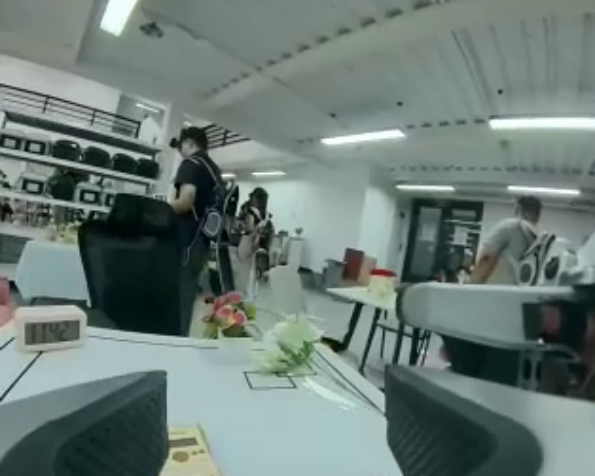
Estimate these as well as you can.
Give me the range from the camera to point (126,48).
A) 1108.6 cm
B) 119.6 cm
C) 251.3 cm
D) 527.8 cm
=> C
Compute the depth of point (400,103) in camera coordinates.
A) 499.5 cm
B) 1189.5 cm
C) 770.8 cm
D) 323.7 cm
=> D
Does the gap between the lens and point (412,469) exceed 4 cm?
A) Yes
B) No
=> A
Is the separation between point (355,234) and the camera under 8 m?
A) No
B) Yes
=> B
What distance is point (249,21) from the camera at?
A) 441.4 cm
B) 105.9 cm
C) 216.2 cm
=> C
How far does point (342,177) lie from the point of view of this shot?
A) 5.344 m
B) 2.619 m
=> A
